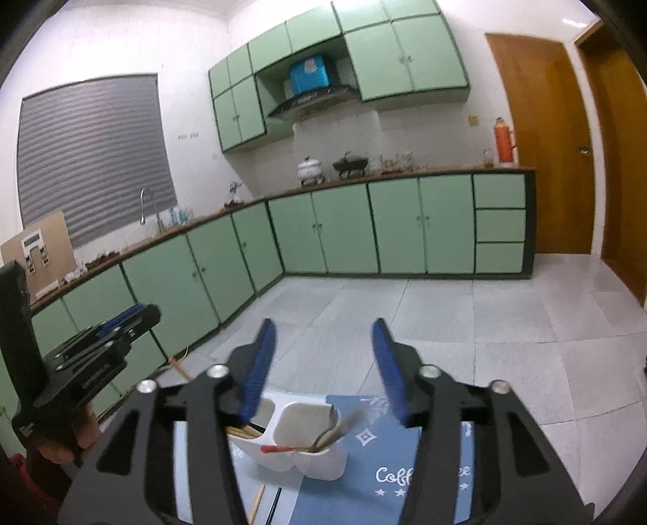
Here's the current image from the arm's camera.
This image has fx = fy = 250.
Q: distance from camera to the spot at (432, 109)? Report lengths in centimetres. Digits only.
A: 163.2
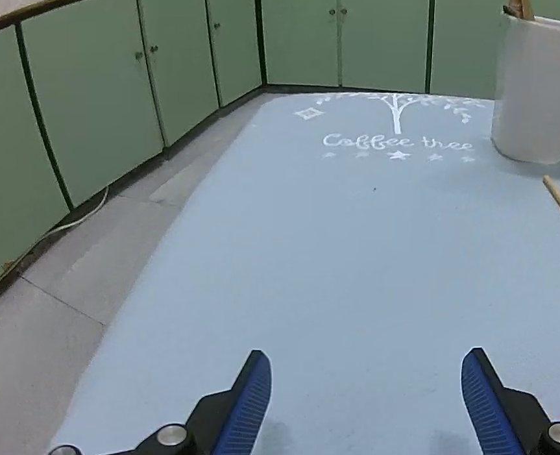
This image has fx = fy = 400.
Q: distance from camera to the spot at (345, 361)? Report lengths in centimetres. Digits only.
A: 16.2
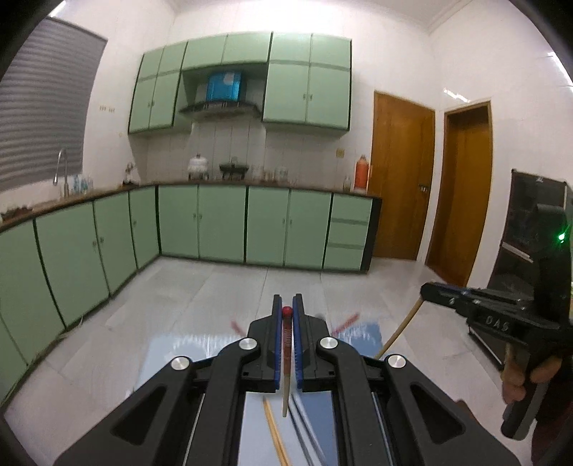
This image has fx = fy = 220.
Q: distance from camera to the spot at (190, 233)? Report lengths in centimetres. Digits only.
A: 198.1
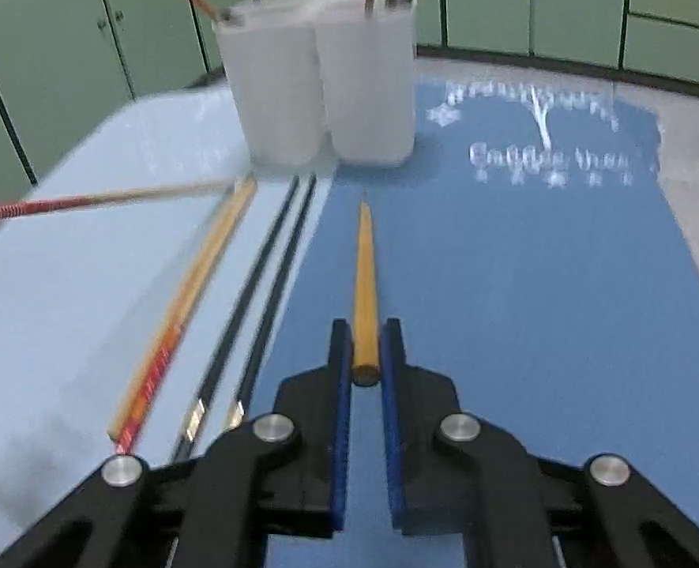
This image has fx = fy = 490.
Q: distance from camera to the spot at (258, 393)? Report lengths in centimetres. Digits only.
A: 23.6
